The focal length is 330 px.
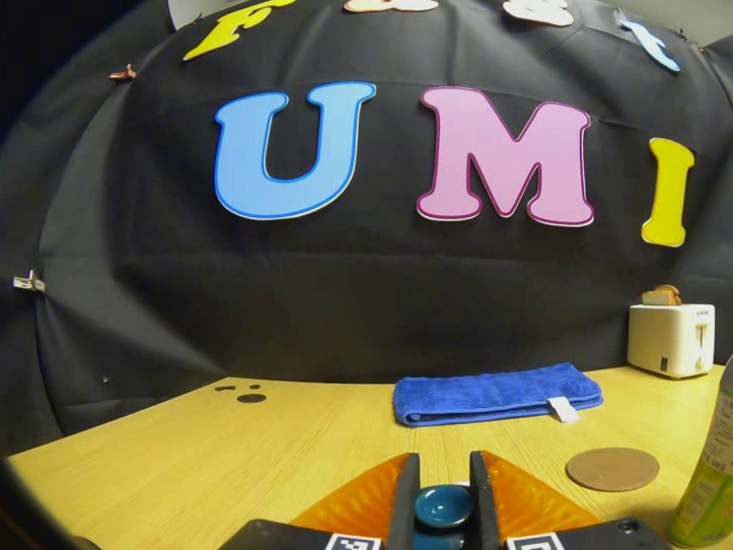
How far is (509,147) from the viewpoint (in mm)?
542

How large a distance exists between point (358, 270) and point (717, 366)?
85.5 cm

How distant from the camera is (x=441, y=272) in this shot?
0.597 metres

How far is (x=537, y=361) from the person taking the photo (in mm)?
597

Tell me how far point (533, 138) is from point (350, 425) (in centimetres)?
66.9

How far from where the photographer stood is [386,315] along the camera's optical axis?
618 millimetres

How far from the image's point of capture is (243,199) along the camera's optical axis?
60.5 centimetres

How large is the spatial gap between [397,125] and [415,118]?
0.121 ft

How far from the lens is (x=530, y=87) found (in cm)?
52.3

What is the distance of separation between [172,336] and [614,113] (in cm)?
117.4

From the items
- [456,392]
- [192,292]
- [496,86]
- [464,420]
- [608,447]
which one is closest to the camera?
[608,447]

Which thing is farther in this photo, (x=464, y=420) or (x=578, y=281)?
(x=578, y=281)

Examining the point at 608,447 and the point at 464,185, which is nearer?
the point at 608,447

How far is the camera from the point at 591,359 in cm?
58.3

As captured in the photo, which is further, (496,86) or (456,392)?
(496,86)

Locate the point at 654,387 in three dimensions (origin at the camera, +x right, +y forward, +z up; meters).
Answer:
(0.519, 0.386, -0.228)

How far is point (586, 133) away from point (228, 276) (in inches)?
32.35

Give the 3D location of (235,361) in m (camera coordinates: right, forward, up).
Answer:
(-0.303, 0.666, -0.206)

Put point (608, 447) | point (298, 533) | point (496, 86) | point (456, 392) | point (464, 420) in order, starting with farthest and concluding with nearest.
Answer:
point (496, 86) → point (456, 392) → point (464, 420) → point (608, 447) → point (298, 533)

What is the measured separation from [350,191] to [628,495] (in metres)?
0.637

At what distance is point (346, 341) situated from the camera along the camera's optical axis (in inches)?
24.92

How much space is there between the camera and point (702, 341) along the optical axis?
1.147 feet

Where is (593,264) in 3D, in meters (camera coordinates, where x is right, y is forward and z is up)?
(0.469, 0.560, 0.037)
